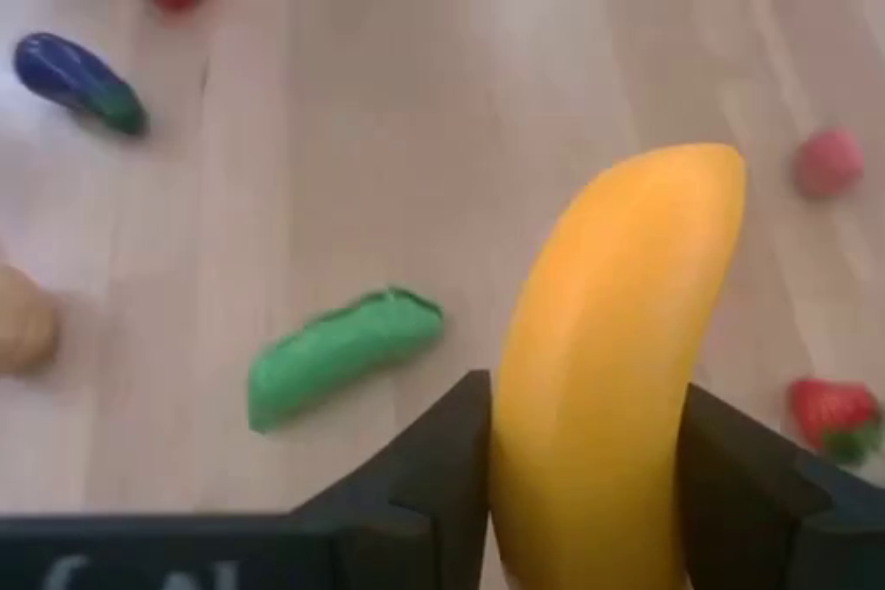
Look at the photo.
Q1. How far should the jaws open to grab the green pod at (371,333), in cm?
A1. 3.2 centimeters.

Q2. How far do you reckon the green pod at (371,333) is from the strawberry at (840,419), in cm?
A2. 19.5 centimeters.

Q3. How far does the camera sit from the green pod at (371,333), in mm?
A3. 245 millimeters.

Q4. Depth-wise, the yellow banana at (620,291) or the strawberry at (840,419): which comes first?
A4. The yellow banana.

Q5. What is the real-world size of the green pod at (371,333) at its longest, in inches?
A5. 3.4 inches.

